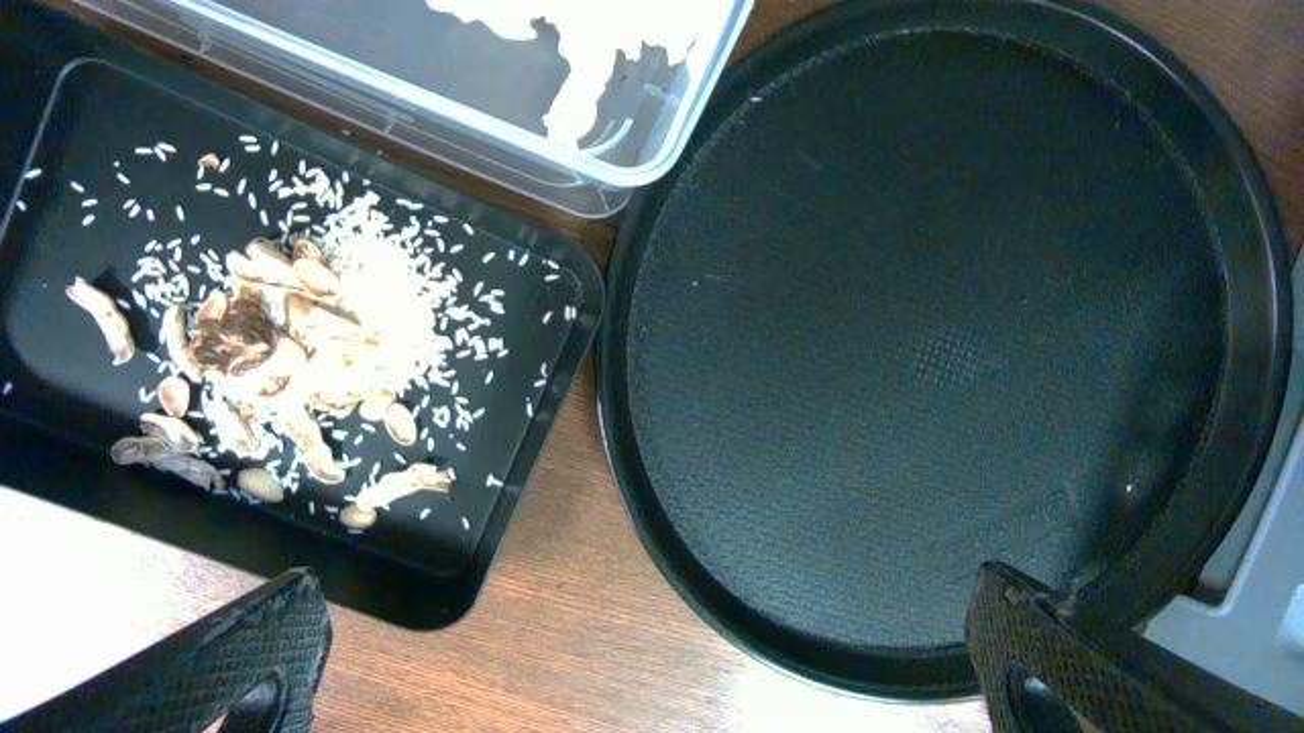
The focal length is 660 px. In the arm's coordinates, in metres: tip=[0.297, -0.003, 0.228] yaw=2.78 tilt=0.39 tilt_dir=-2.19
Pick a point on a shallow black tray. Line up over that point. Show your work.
Shallow black tray: pixel (119, 100)
Spot straight below the gripper: (604, 400)
Gap right in the image ≈ -0.214 m
Gap up in the image ≈ 0.134 m
Image right, in the arm's axes = (cos(yaw), sin(yaw)) = (cos(2.78), sin(2.78)) = (-0.935, 0.354)
Image up, in the arm's axes = (-sin(yaw), cos(yaw)) = (-0.354, -0.935)
Move = gap right × image right + gap up × image up = -0.214 × (-0.935, 0.354) + 0.134 × (-0.354, -0.935) = (0.153, -0.201) m
New position = tip + move = (0.297, -0.003) + (0.153, -0.201) = (0.450, -0.204) m
Length of the move = √(0.153² + (-0.201)²) = 0.253 m
Lined up already (within 0.02 m)? 0.253 ≥ 0.02, so no
